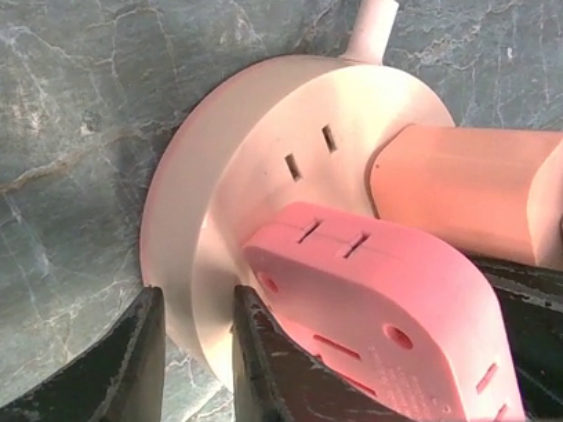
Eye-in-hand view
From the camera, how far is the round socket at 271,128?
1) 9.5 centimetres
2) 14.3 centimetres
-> 2
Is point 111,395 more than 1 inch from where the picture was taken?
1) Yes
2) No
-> 1
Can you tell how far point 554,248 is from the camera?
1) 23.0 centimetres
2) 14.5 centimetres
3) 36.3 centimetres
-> 2
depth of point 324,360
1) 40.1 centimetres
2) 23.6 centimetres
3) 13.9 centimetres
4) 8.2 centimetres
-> 3
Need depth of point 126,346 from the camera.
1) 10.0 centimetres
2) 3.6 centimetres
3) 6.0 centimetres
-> 1
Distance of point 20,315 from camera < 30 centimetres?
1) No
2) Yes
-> 2
